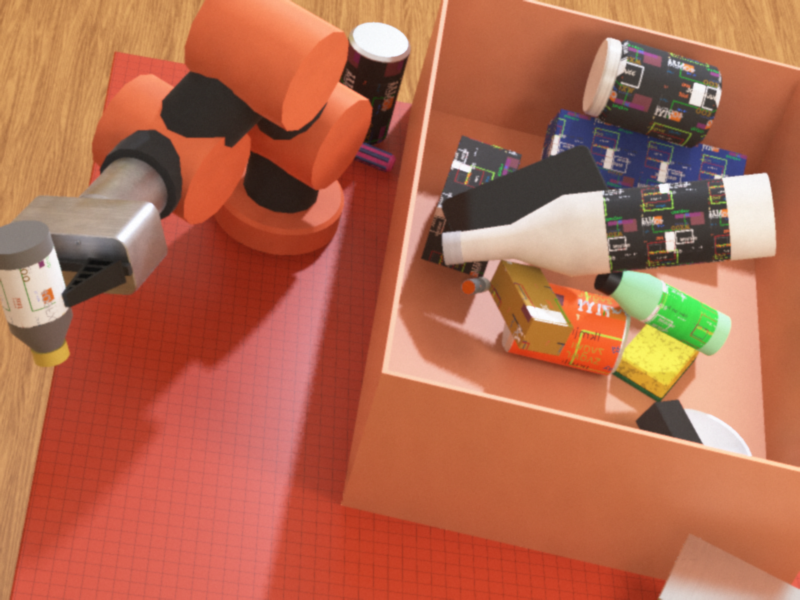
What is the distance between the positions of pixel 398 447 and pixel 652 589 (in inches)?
10.51

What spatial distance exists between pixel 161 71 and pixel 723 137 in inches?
24.57

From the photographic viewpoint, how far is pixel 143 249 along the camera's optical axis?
150.6 cm

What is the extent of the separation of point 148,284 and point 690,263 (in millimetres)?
512

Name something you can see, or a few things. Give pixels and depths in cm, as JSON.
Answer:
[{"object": "jar", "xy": [653, 92], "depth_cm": 182.3}, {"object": "bottle", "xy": [34, 291], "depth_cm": 143.7}]

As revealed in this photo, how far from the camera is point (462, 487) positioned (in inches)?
60.44

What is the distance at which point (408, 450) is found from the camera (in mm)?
1512

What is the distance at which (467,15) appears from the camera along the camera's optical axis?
1.920 metres

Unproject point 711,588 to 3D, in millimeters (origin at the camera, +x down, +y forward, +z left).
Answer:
(238, 1480, -257)

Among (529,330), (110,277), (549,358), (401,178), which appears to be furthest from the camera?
(401,178)

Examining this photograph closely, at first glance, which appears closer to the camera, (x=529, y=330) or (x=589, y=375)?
(x=529, y=330)

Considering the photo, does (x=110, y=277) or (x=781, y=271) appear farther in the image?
(x=781, y=271)

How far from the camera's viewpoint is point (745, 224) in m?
1.607

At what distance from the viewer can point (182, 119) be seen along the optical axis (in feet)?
5.285

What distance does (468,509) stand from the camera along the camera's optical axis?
1553mm

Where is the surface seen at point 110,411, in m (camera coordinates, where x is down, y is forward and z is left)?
(0.099, 1.587, 0.256)

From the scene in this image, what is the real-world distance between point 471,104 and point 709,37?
1.731 metres

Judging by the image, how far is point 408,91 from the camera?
3255 millimetres
